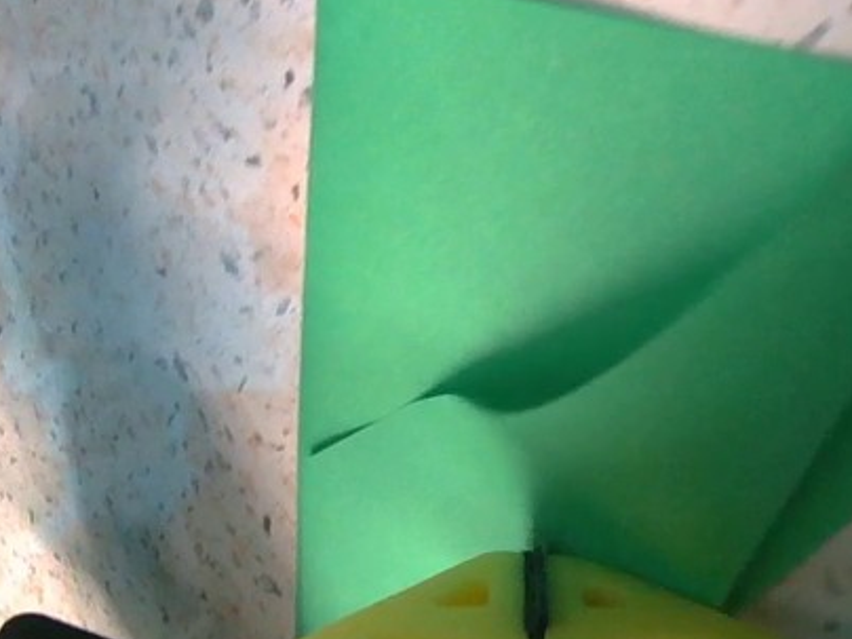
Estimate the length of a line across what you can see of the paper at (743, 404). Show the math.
Real size ~ 5.0 cm
Edges: (734, 599), (762, 48)
Size in pixels = sqrt((762 - 734)**2 + (599 - 48)**2) = 552 px
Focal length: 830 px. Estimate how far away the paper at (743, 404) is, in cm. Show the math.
Distance from the camera = focal length * real size / size in pixels = 830 * 5.0 / 552 = 7.5 cm
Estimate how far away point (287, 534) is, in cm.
12.7
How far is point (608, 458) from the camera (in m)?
0.08
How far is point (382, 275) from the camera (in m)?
0.09
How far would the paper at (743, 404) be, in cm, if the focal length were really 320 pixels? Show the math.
Distance from the camera = focal length * real size / size in pixels = 320 * 5.0 / 552 = 2.9 cm
